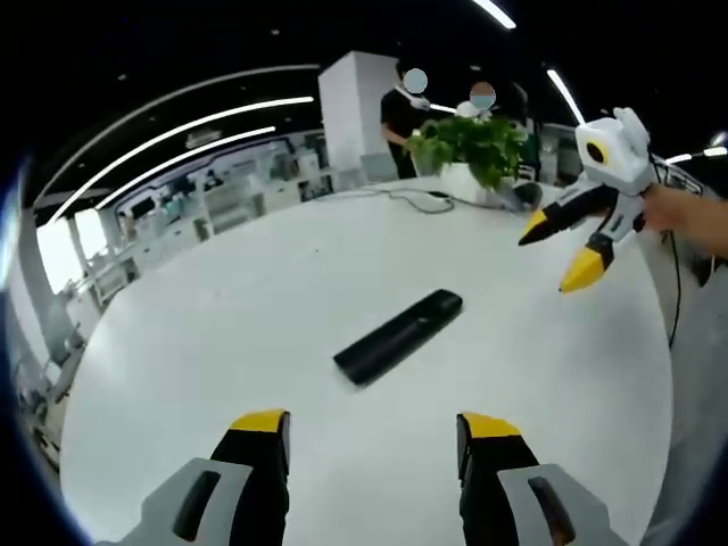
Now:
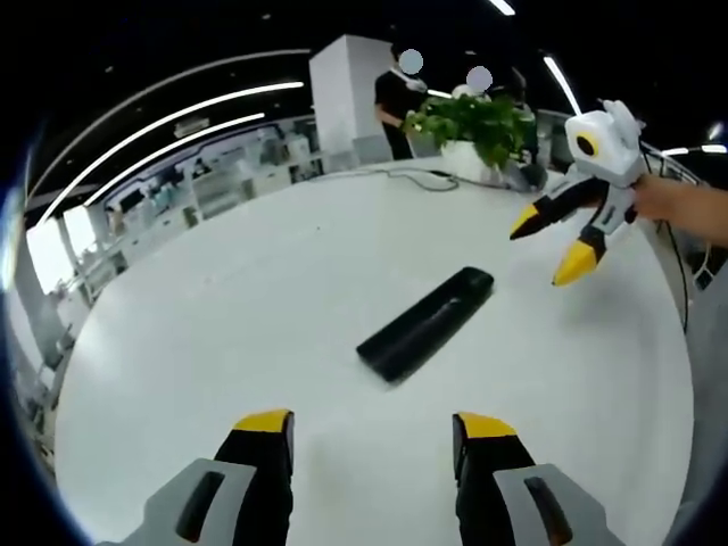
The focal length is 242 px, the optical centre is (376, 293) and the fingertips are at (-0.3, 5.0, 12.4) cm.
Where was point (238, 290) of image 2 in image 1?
[242, 305]
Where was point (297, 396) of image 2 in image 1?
[291, 401]
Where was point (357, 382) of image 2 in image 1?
[335, 388]
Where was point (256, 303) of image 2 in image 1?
[258, 317]
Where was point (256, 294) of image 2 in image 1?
[258, 309]
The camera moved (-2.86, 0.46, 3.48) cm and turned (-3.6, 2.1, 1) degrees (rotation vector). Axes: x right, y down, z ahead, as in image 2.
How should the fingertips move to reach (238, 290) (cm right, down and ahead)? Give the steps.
In image 1: (242, 305)
Lens distortion: too large to triangulate
Estimated depth ~ 27.1 cm
Right of the camera ~ -17.6 cm
Down from the camera ~ -0.4 cm
Offset = (right, down, depth) - fingertips = (-17.6, -0.4, 27.1) - (-0.3, 5.0, 12.4) = (-17.3, -5.4, 14.7) cm
Between the fingers? no
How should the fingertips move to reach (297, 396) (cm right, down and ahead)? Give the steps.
In image 1: (291, 401)
Lens distortion: too large to triangulate
Estimated depth ~ 15.4 cm
Right of the camera ~ -5.6 cm
Down from the camera ~ 7.3 cm
Offset = (right, down, depth) - fingertips = (-5.6, 7.3, 15.4) - (-0.3, 5.0, 12.4) = (-5.3, 2.3, 3.0) cm
Between the fingers? no
